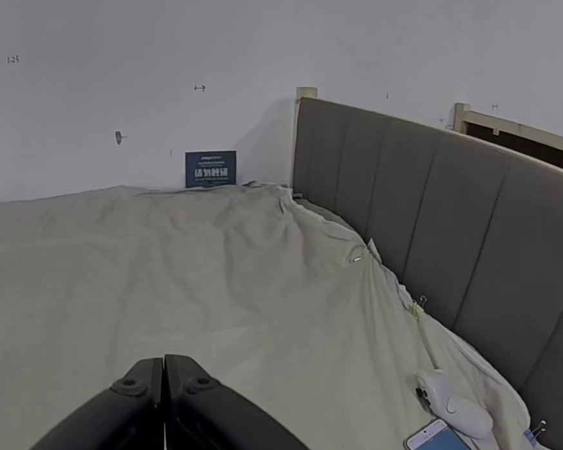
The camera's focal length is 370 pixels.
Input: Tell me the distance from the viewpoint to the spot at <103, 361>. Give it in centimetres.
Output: 45.1 centimeters
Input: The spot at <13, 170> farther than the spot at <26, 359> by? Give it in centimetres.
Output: 55.8 centimeters
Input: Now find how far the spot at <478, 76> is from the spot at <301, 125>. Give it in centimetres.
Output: 104.4 centimeters
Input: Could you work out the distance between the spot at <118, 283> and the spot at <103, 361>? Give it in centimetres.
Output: 19.6 centimeters
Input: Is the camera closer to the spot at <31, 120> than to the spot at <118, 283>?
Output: no
